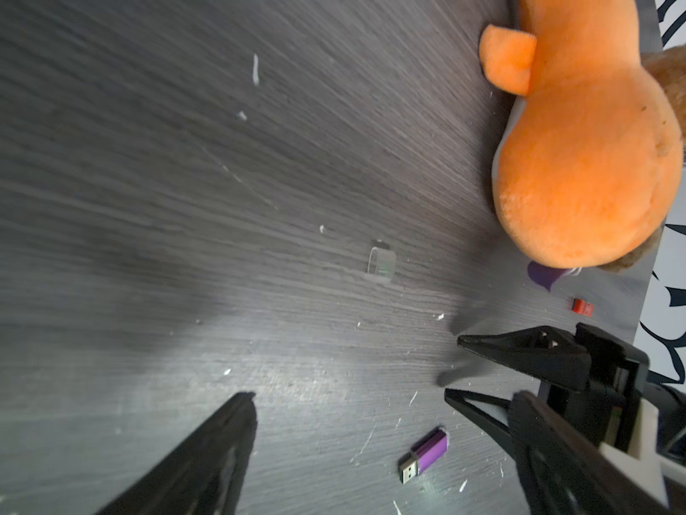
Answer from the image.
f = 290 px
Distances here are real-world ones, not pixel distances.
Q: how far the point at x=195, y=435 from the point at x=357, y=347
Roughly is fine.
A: 10 cm
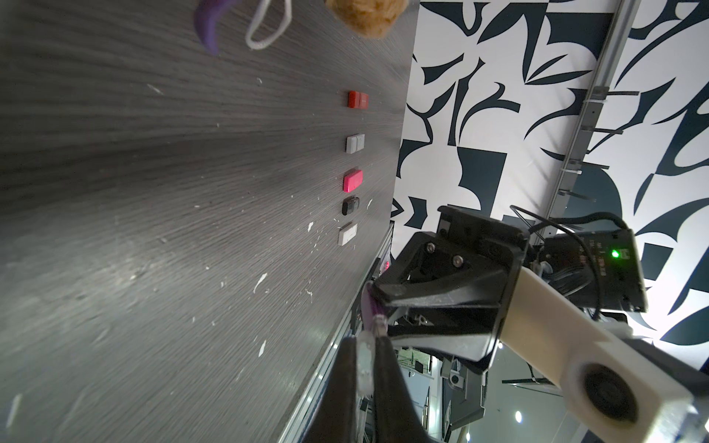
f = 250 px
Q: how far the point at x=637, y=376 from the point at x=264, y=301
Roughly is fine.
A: 21 cm
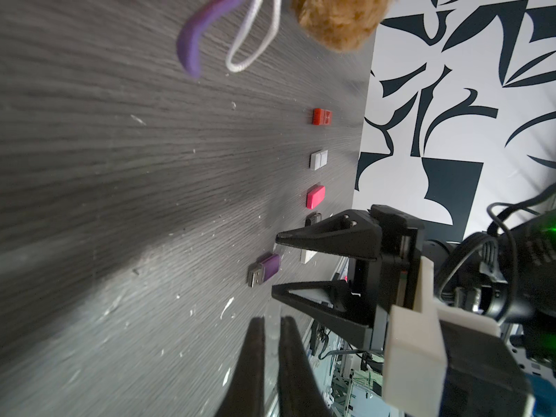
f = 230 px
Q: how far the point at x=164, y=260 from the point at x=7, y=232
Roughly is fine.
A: 5 cm
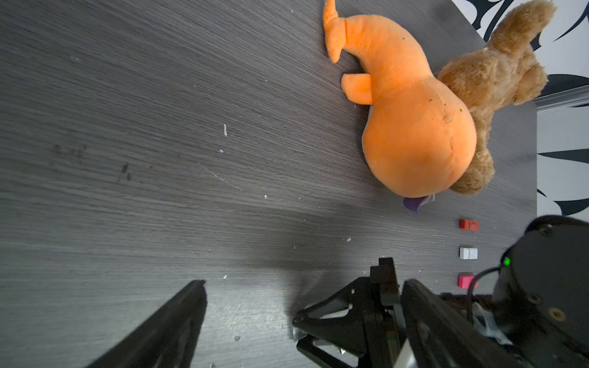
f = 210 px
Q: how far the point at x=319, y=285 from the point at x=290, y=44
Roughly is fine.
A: 24 cm
